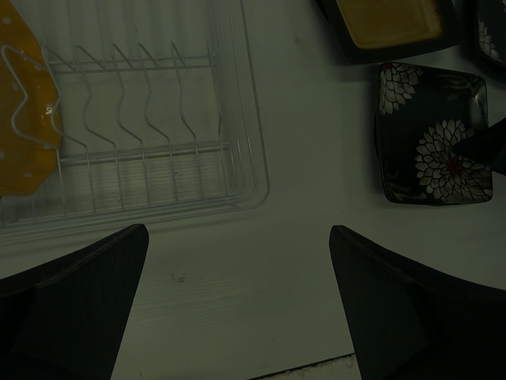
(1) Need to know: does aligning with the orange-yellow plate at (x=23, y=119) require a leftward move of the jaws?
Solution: Yes
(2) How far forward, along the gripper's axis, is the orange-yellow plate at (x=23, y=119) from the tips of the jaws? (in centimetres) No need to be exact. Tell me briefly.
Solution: 17 centimetres ahead.
